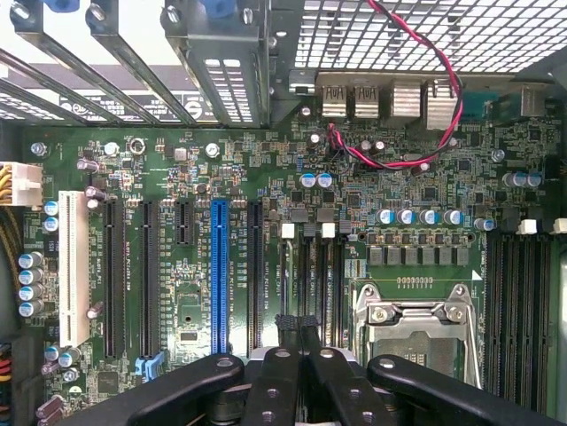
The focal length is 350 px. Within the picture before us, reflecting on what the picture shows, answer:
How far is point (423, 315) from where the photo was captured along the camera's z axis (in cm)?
20.6

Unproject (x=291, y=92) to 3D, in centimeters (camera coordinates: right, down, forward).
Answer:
(0.5, -6.7, 18.7)

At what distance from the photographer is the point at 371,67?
16.8 cm

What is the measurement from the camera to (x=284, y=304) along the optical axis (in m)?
0.208

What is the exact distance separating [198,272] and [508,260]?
0.188 meters

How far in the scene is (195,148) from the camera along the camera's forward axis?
0.206 meters

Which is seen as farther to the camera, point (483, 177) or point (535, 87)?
point (483, 177)

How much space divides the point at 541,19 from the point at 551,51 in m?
0.034

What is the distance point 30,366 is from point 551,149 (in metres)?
0.332

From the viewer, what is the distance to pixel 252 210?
20.4 centimetres

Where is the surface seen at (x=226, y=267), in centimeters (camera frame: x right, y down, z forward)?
(-3.3, 2.9, 20.3)

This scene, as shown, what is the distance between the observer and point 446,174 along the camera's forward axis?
0.211 metres

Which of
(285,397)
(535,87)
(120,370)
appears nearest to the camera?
(285,397)

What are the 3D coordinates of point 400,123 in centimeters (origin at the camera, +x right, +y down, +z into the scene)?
(6.7, -5.3, 19.7)

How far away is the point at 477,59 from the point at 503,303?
0.473ft

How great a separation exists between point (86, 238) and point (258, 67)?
149 mm

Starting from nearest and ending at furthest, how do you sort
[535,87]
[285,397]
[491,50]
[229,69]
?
[285,397], [229,69], [491,50], [535,87]

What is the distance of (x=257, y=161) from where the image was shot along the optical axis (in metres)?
0.207

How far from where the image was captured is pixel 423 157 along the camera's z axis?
0.681ft

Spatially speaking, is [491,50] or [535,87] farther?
[535,87]

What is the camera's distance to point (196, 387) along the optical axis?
88 mm

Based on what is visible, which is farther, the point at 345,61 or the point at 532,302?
the point at 532,302

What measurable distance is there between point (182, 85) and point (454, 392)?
0.453ft
